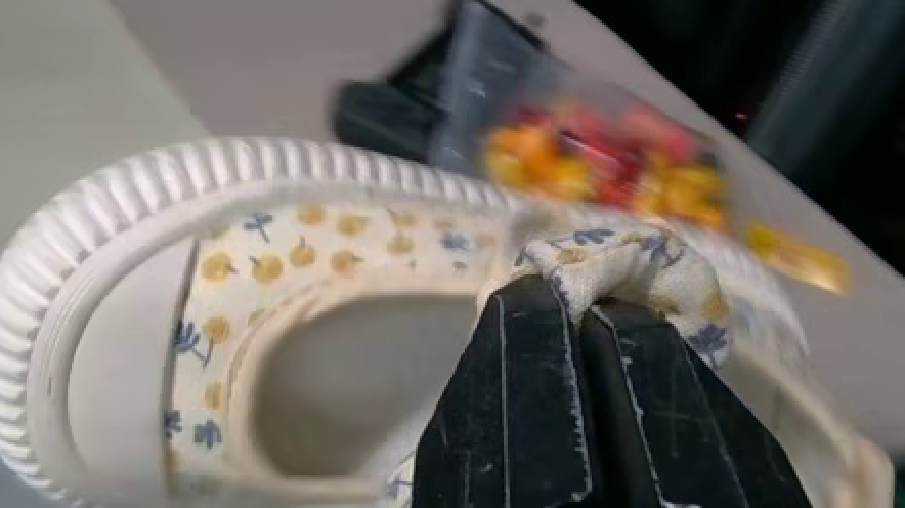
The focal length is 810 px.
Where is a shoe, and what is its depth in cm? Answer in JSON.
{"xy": [228, 320], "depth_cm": 12.4}
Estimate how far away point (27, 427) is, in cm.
12.6
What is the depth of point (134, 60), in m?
0.522
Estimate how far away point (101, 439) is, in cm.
12.6
